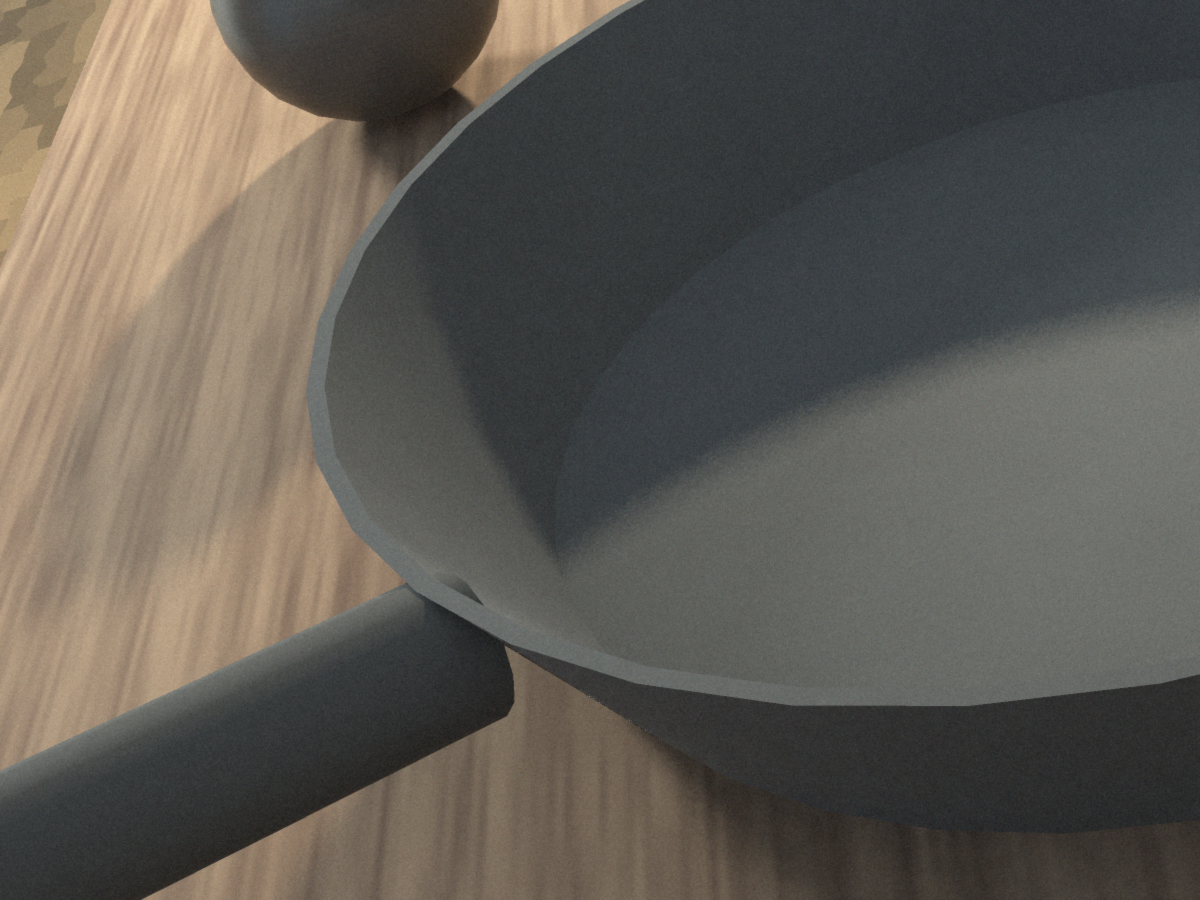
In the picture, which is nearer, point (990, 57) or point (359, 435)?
point (359, 435)

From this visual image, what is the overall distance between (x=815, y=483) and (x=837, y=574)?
24 millimetres

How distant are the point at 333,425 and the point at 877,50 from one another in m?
0.154

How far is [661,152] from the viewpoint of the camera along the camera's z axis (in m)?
0.441

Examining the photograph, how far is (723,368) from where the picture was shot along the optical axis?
0.410 meters

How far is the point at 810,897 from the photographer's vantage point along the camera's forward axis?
309 mm

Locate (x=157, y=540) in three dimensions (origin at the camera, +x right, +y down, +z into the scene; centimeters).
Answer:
(-8.0, 1.6, 42.9)

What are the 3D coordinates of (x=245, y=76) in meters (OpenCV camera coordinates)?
(-0.089, -0.094, 0.595)

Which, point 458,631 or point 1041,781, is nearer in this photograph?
point 1041,781

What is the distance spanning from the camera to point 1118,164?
16.76 inches

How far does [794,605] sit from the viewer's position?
0.352 metres

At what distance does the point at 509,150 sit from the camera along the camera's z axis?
0.426 m

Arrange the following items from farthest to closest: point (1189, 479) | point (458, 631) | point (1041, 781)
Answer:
point (1189, 479) → point (458, 631) → point (1041, 781)

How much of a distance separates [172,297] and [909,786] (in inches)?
10.22

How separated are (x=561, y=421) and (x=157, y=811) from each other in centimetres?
13.9

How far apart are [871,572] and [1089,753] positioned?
8.0 centimetres

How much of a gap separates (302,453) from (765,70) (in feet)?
0.372

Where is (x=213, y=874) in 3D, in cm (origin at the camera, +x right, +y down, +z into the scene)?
(-5.7, 6.2, 34.9)

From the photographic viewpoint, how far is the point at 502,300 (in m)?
0.413

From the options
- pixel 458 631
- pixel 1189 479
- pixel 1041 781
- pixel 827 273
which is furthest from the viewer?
pixel 827 273

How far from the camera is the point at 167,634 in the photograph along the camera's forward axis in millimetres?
403

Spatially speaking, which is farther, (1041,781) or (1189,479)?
(1189,479)

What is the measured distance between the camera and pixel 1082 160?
43.1 cm
